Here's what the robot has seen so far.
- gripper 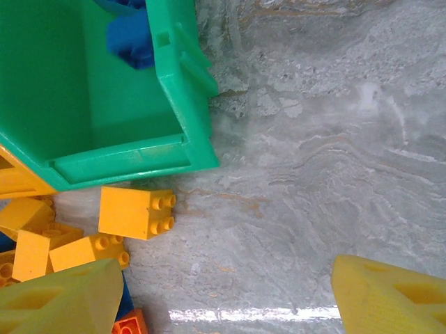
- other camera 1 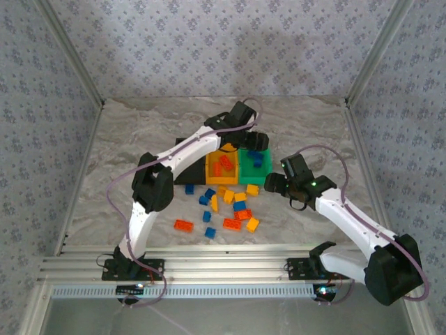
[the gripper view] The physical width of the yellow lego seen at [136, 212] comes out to 3.2 centimeters.
